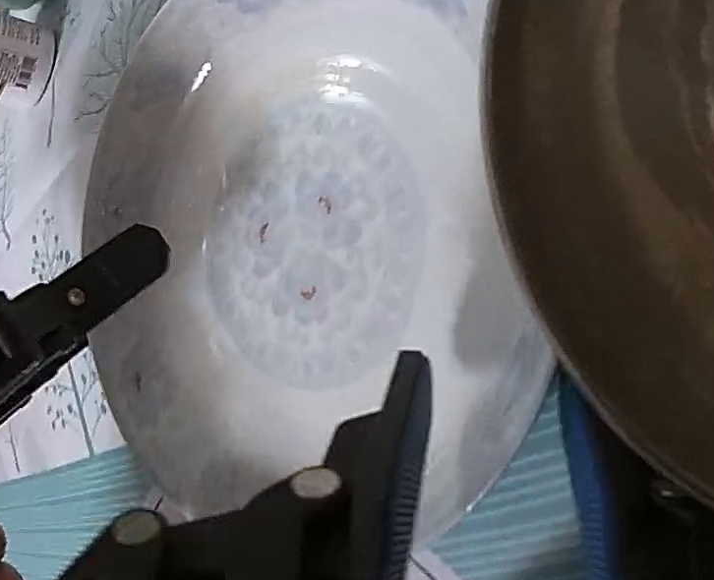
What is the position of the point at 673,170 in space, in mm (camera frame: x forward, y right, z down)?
(75, 44, -16)

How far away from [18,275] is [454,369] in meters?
0.293

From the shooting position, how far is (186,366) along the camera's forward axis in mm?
208

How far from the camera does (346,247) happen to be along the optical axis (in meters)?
0.170

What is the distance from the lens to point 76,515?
0.291 m

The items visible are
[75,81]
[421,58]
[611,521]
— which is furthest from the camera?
[75,81]

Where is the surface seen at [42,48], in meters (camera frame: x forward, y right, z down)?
(0.298, -0.192, -0.129)

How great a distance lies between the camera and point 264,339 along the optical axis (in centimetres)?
19.1

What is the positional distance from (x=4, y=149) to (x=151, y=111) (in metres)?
0.227

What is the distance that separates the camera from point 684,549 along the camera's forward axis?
0.062m

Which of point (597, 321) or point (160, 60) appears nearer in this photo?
point (597, 321)

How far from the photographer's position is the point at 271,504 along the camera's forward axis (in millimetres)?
81

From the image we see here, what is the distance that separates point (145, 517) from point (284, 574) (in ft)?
0.086

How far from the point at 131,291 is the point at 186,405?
46 millimetres

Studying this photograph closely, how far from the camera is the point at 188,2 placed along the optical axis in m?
0.185

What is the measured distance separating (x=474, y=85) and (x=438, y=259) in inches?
1.80

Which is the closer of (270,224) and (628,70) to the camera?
(628,70)

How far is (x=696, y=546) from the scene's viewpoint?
2.33 inches

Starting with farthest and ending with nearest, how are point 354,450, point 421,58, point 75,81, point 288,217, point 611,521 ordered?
point 75,81
point 288,217
point 421,58
point 354,450
point 611,521

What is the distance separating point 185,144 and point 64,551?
262 mm

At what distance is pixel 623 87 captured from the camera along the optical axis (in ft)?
0.234

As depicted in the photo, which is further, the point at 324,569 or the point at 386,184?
the point at 386,184

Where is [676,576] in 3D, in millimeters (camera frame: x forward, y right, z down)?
(60, 36, 37)
